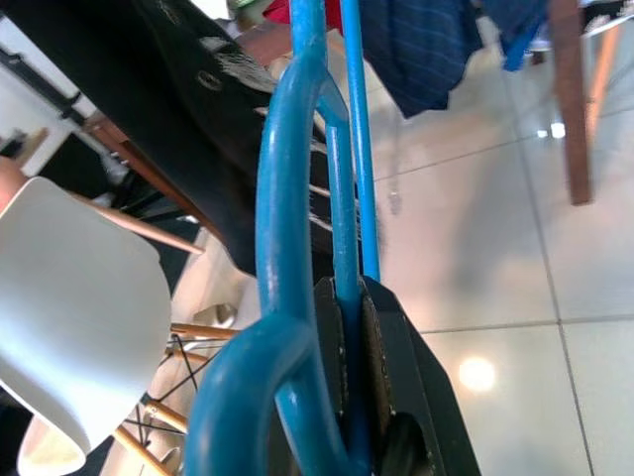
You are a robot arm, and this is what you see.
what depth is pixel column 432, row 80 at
Roughly 681 millimetres.

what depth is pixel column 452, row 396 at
Roughly 67 millimetres.

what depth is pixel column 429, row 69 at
Roughly 667 millimetres.

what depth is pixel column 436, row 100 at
Roughly 714 millimetres.

